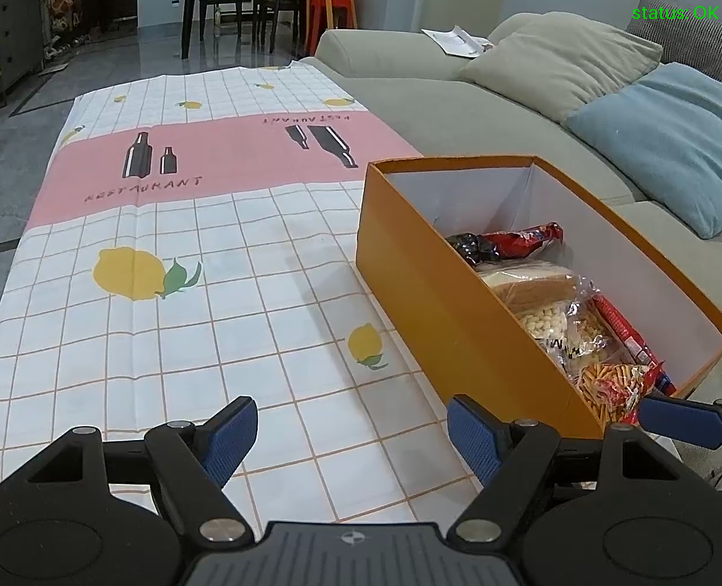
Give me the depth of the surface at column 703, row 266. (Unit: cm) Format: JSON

{"estimate_cm": 52}

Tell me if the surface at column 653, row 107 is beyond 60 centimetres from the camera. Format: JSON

{"estimate": true}

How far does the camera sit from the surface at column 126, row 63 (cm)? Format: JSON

{"estimate_cm": 268}

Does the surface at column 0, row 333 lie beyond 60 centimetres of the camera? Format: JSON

{"estimate": false}

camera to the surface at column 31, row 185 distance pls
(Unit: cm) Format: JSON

{"estimate_cm": 125}

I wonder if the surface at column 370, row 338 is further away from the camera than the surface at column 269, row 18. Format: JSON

{"estimate": false}

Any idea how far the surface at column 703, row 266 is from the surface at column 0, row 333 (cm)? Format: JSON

{"estimate_cm": 90}

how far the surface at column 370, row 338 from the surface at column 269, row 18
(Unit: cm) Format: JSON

{"estimate_cm": 422}

